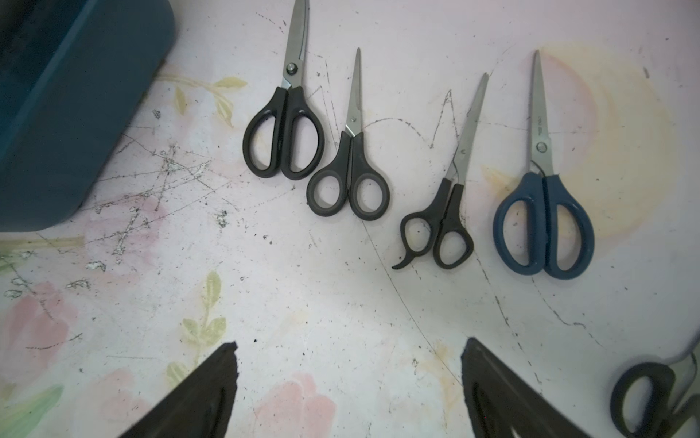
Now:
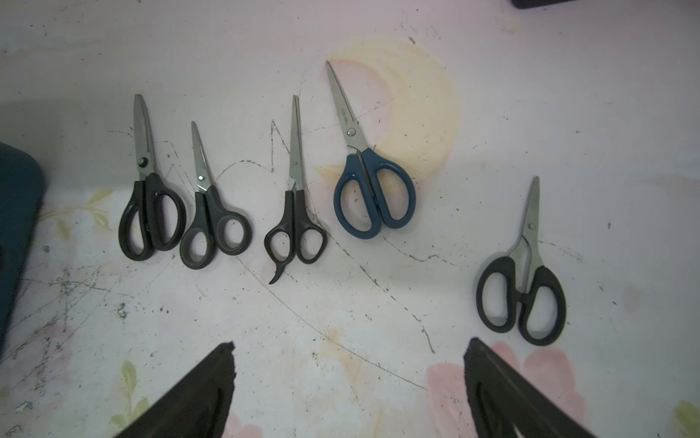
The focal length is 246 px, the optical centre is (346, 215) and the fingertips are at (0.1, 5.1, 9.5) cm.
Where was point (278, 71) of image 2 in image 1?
[474, 36]
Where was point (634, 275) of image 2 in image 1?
out of view
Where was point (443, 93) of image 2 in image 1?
[658, 152]
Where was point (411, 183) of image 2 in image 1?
[591, 237]
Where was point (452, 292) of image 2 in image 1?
[586, 371]
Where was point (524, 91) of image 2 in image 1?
out of view
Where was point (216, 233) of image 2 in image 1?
[352, 187]
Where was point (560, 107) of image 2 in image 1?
out of view
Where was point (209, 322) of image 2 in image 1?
[312, 274]
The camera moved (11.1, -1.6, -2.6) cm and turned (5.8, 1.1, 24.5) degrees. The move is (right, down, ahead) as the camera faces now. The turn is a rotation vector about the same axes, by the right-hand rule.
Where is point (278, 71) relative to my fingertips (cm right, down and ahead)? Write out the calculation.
Same point in image 1: (474, 36)
Lens distortion: small
With the camera's turn undone = (474, 36) rotated by (-5.8, -1.1, -24.5) degrees = (386, 40)
Shift in x = 386 - 278 = 108 px
Pixels from centre = 386 - 346 = 40 px
Depth = (focal length · move right - pixels from centre · move ahead) / shift = (246 · 11.1 - 40 · (-2.6)) / 108 = (2730.6 - (-104)) / 108 = 2834.6 / 108 = 26.2 cm
Right of the camera ≈ -7.3 cm
Down from the camera ≈ -14.4 cm
Offset = (right, down, depth) - fingertips = (-7.3, -14.4, 26.2) - (0.1, 5.1, 9.5) = (-7.4, -19.5, 16.7) cm
Is that point where the fingertips would close? no
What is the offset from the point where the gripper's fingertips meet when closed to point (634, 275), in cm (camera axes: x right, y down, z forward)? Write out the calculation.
Same point in image 1: out of view, so can't triangulate
Estimated depth ≈ 18.1 cm
Right of the camera ≈ 21.3 cm
Down from the camera ≈ 4.1 cm
Offset = (right, down, depth) - fingertips = (21.3, 4.1, 18.1) - (0.1, 5.1, 9.5) = (21.2, -1.0, 8.6) cm
Is that point where the fingertips would close? no
